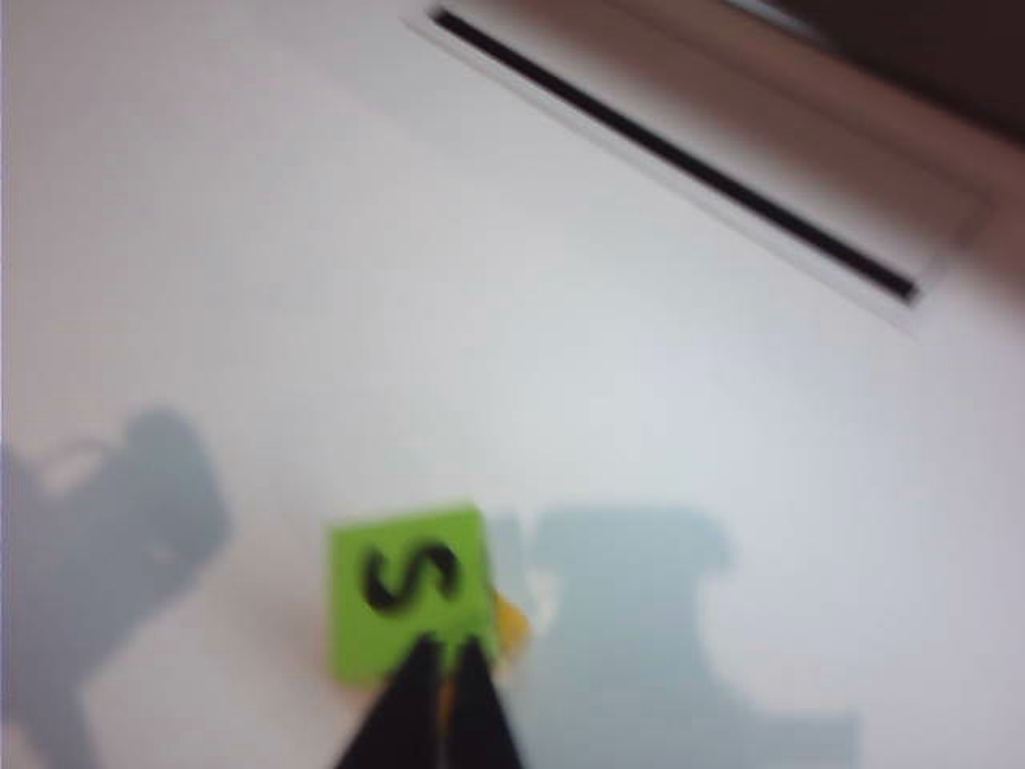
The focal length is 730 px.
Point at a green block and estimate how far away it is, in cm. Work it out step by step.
Position in the image: (410, 577)
Edge pixels: (330, 607), (490, 583)
Apparent span = sqrt((490 - 330)^2 + (607 - 583)^2) = 162 px
Actual span ≈ 5.1 cm
Depth = focal length * actual span / apparent span = 730 * 5.1 / 162 = 23.0 cm
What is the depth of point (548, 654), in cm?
31.7
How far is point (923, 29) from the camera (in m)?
0.409
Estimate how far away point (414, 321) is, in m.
0.393
